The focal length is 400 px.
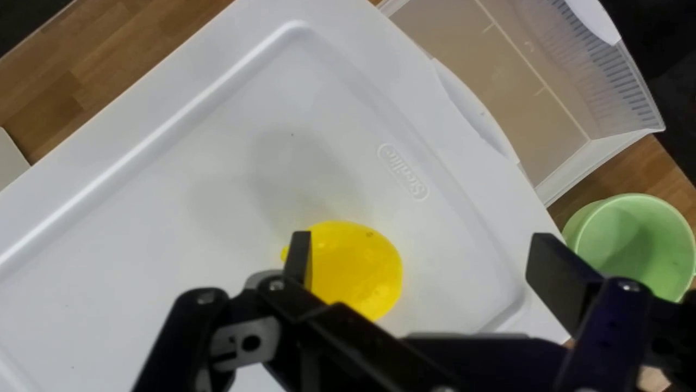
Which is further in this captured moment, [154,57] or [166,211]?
[154,57]

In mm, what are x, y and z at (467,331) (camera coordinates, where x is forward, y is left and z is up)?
(236, -71, -79)

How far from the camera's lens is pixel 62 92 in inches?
19.77

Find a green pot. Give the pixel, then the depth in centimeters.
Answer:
(635, 245), 55.3 centimeters

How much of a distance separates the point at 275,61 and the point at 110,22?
41.1cm

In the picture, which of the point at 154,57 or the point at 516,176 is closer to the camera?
the point at 516,176

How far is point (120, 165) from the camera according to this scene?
221 millimetres

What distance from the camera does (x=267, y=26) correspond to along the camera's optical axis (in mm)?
221

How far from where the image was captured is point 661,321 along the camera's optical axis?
4.41 inches

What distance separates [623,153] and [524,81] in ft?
0.839

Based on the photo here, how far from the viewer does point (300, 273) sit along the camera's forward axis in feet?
0.411

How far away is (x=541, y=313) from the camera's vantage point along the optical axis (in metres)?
0.234

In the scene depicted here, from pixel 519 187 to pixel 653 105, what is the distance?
0.211 meters

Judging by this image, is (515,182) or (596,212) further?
(596,212)

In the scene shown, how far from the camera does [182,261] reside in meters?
0.228

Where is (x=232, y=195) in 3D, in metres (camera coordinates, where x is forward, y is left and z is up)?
(0.228, 0.066, 0.001)

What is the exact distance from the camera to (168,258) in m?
0.227

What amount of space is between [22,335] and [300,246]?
19.7cm
